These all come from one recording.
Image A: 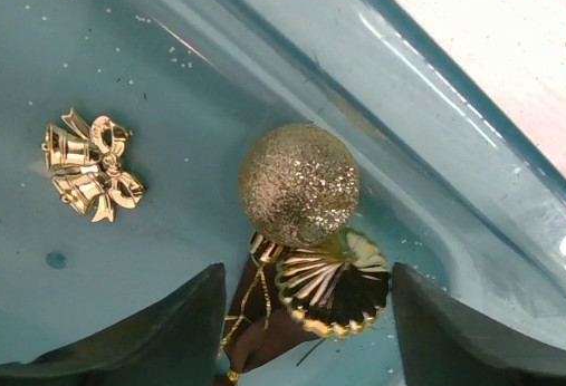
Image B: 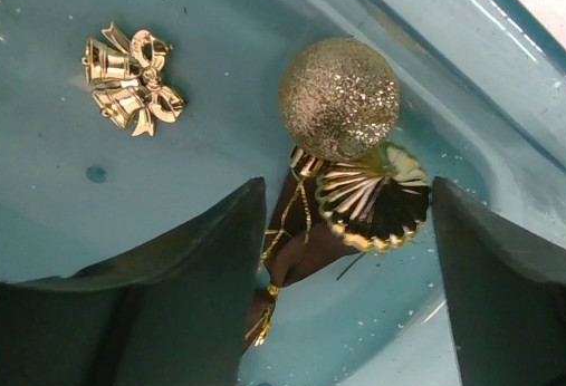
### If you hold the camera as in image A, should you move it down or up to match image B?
down

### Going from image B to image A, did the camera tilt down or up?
up

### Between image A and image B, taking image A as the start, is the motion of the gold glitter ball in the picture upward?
yes

